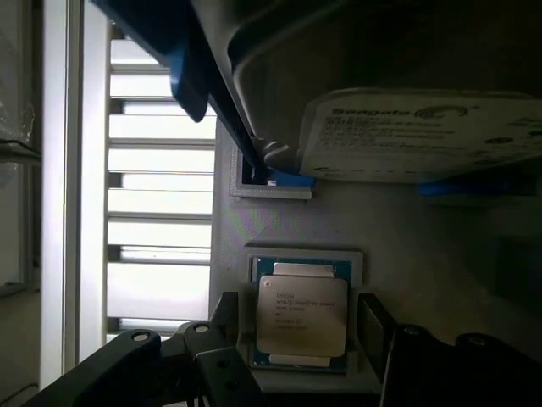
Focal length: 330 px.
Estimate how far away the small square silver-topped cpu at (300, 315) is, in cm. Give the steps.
Physical size: about 4.1 cm
Edges: (258, 313), (346, 318)
Size in the image = sqrt((346 - 258)^2 + (318 - 313)^2) = 88 px
Depth = focal length * physical size / size in the image = 330 * 4.1 / 88 = 15.4 cm
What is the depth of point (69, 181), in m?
0.183
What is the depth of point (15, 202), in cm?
92.9
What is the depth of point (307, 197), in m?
0.133
